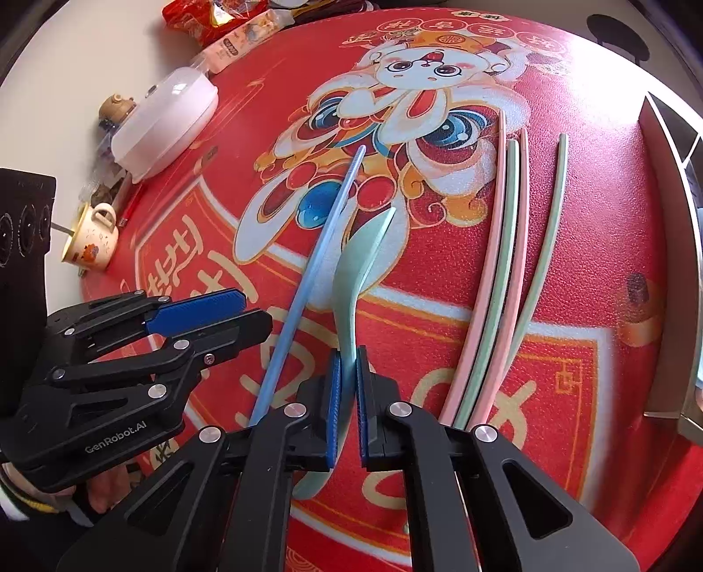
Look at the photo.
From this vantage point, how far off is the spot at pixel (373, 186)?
162 mm

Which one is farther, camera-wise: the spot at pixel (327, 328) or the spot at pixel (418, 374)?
the spot at pixel (327, 328)

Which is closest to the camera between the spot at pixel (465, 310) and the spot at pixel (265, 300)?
the spot at pixel (465, 310)

